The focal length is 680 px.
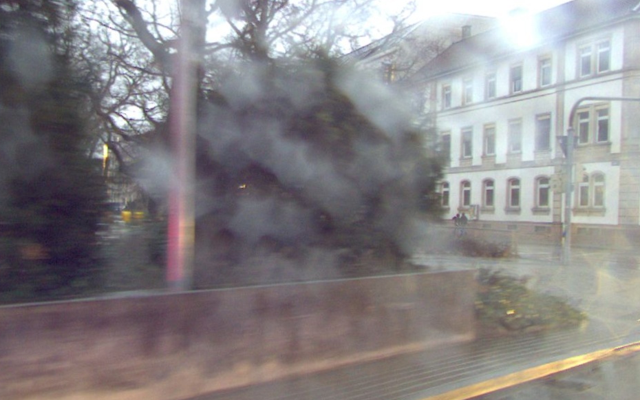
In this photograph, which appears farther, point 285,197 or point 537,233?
point 537,233

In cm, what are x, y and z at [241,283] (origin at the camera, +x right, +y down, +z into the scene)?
(-81, 82, 697)

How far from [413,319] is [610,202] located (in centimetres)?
3788

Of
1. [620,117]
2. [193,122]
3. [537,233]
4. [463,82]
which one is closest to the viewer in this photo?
[193,122]

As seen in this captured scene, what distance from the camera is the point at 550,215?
1834 inches

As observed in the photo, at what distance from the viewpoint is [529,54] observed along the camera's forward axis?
48.6 meters

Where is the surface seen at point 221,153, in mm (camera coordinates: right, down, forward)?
(-1217, -553, 8369)

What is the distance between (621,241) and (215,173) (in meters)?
37.7

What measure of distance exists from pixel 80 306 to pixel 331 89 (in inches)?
164

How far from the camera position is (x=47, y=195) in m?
6.09

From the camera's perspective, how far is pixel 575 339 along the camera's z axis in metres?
9.18

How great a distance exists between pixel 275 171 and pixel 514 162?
142 feet

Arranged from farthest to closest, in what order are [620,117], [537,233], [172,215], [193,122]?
[537,233]
[620,117]
[172,215]
[193,122]

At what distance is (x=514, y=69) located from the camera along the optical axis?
4981cm

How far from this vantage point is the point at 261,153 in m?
7.99

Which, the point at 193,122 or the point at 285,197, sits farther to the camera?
the point at 193,122

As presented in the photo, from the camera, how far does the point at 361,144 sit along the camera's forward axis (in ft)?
28.1

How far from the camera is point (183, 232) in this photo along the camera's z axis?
9.55 meters

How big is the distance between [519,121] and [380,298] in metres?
44.8

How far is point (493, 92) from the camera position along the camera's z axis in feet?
171

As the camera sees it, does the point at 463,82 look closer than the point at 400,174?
No

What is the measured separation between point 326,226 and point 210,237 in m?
1.40

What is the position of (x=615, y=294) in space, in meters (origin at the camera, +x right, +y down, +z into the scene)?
(5.84, 1.85, 15.17)
